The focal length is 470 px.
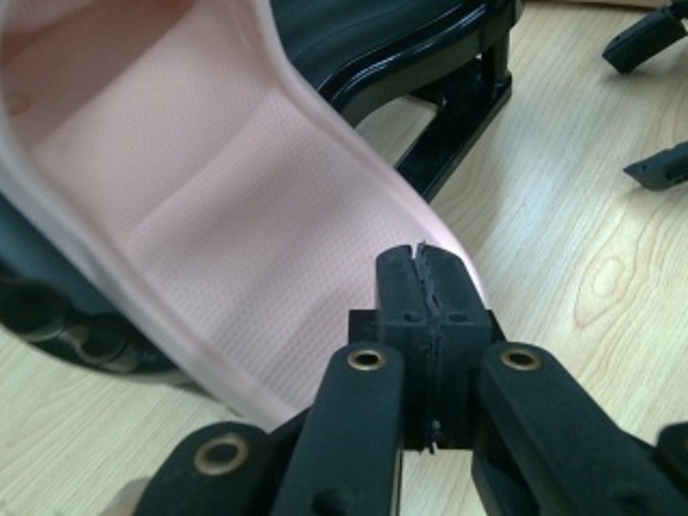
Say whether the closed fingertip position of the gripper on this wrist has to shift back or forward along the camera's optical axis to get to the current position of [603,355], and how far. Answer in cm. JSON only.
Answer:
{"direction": "forward", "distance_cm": 11.0}

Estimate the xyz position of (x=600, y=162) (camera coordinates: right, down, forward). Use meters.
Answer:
(0.151, -0.056, 0.267)

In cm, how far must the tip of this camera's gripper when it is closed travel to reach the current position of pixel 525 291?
15.7

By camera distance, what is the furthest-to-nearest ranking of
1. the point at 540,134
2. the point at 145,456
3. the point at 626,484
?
the point at 540,134 > the point at 145,456 > the point at 626,484

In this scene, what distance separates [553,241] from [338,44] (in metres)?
0.15

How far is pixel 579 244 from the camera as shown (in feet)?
0.82

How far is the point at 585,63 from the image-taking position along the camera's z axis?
300 millimetres

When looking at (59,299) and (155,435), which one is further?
(155,435)

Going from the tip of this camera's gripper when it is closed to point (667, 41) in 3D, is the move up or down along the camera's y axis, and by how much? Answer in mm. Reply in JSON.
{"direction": "up", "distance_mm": 136}

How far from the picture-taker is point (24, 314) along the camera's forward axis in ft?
0.42

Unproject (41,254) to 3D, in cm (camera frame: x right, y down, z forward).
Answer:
(-10.3, -0.1, 16.4)

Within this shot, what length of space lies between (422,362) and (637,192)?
23.8cm

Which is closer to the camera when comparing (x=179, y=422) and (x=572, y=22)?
(x=179, y=422)

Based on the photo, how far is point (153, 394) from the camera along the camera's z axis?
0.897ft

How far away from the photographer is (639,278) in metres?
0.23

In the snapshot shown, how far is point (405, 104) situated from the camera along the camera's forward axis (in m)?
0.32

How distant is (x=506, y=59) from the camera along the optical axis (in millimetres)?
285

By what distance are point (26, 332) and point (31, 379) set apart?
0.688 ft

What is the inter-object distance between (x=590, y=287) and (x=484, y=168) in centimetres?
9.4

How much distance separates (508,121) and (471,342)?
0.26 m

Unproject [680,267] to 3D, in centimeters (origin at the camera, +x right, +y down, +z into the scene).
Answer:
(17.4, 0.5, 23.1)

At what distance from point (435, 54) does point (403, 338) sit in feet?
0.54

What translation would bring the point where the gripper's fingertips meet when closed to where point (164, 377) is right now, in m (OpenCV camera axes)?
(-0.078, 0.034, 0.053)

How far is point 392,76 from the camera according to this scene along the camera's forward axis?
0.653 feet

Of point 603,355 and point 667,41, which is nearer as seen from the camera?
point 603,355

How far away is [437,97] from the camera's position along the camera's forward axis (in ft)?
1.01

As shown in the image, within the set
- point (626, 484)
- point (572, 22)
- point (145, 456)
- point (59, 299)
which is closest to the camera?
point (626, 484)
